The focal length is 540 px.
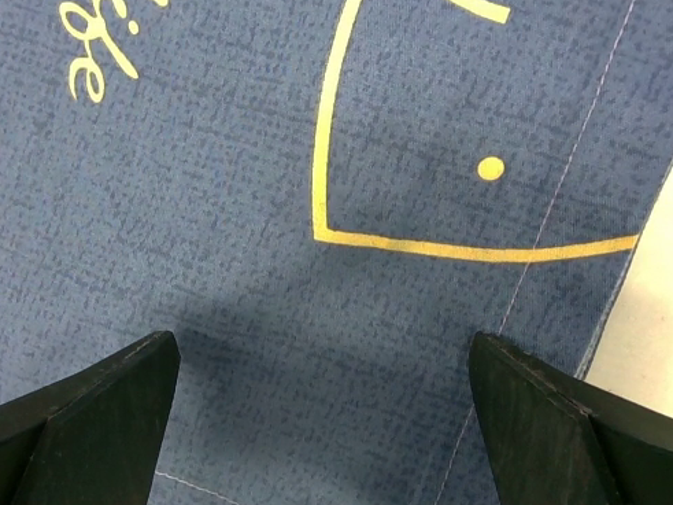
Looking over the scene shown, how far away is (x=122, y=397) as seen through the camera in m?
0.110

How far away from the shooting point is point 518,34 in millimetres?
137

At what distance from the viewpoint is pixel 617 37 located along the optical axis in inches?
5.29

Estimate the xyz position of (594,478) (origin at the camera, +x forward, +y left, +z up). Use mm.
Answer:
(80, -38, -34)

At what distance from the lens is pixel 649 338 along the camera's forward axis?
0.142 metres

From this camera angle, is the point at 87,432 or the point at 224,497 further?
the point at 224,497

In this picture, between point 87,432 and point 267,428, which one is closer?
point 87,432

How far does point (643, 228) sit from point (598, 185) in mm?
16

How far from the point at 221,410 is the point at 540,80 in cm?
12.5

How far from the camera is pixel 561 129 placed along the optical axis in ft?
0.453

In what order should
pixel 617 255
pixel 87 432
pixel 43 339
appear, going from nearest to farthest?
pixel 87 432 < pixel 617 255 < pixel 43 339

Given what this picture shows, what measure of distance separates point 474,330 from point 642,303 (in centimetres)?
4.3

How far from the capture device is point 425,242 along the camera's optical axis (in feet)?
0.475

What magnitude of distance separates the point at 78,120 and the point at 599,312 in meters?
0.156

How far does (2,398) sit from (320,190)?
0.392ft

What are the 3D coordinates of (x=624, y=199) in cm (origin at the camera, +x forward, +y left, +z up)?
(13.8, -7.3, 1.3)

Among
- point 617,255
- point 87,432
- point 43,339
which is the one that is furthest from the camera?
point 43,339

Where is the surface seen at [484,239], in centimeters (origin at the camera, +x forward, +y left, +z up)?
(14.3, -3.9, 0.3)

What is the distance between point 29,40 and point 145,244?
0.072 metres

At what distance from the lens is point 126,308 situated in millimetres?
157

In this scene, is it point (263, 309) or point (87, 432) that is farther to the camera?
point (263, 309)

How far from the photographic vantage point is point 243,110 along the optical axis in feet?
0.488

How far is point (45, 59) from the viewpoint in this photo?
0.521 feet
